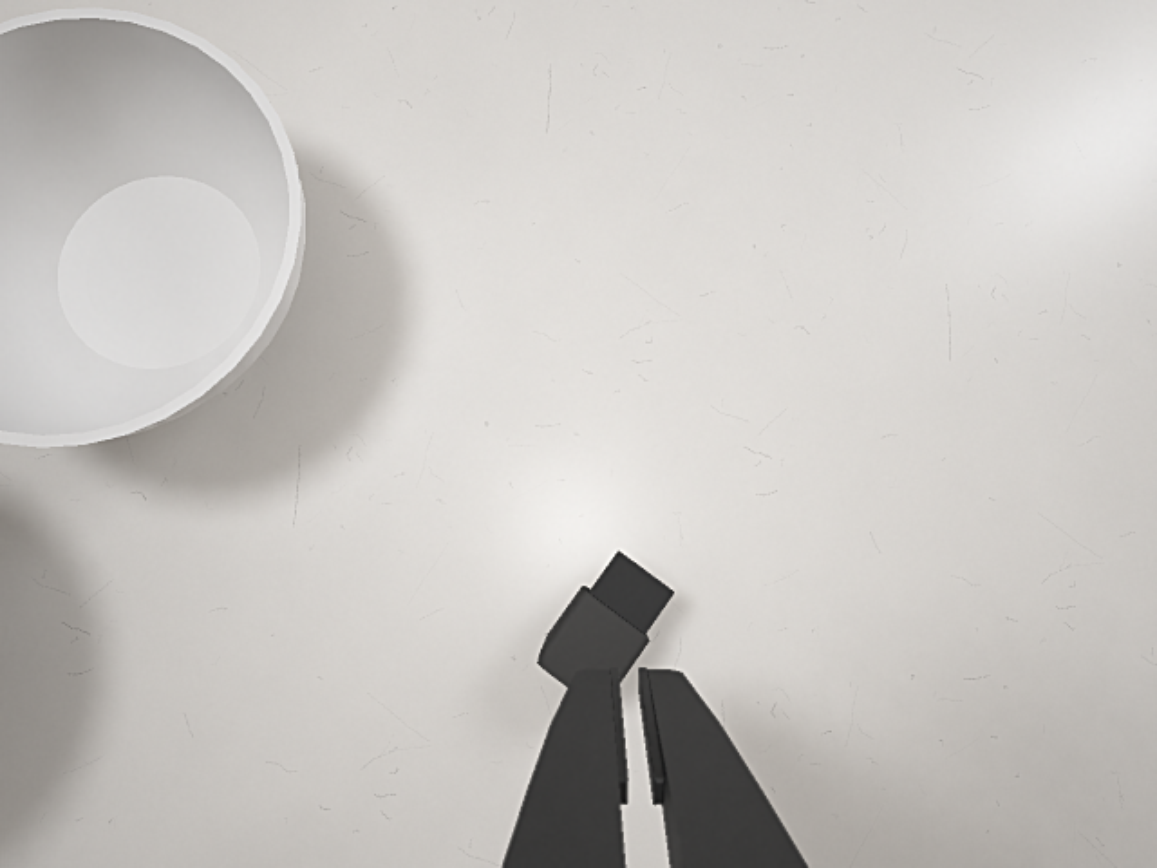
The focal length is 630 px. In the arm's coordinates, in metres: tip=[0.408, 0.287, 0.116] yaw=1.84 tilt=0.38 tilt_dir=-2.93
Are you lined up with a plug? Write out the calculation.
Plug: pixel (606, 622)
Spot straight below the gripper: (613, 634)
Gap right in the picture: about -0.002 m
Gap up in the picture: about 0.004 m
Picture right, in the arm's axes = (cos(yaw), sin(yaw)) = (cos(1.84), sin(1.84)) = (-0.266, 0.964)
Picture up, in the arm's axes = (-sin(yaw), cos(yaw)) = (-0.964, -0.266)
Move = gap right * picture right + gap up * picture up = -0.002 * (-0.266, 0.964) + 0.004 * (-0.964, -0.266) = (-0.003, -0.003) m
Goal = tip + move = (0.408, 0.287) + (-0.003, -0.003) = (0.405, 0.284) m
Length of the move = sqrt((-0.003)^2 + (-0.003)^2) = 0.004 m
Lined up (within 0.02 m)? 0.004 < 0.02, so yes
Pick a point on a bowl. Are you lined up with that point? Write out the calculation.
Bowl: pixel (134, 225)
Spot straight below the gripper: (613, 634)
Gap right in the picture: about -0.151 m
Gap up in the picture: about 0.123 m
Picture right, in the arm's axes = (cos(yaw), sin(yaw)) = (cos(1.84), sin(1.84)) = (-0.266, 0.964)
Picture up, in the arm's axes = (-sin(yaw), cos(yaw)) = (-0.964, -0.266)
Move = gap right * picture right + gap up * picture up = -0.151 * (-0.266, 0.964) + 0.123 * (-0.964, -0.266) = (-0.078, -0.178) m
Goal = tip + move = (0.408, 0.287) + (-0.078, -0.178) = (0.330, 0.109) m
Length of the move = sqrt((-0.078)^2 + (-0.178)^2) = 0.194 m
Lined up (within 0.02 m)? 0.194 >= 0.02, so no
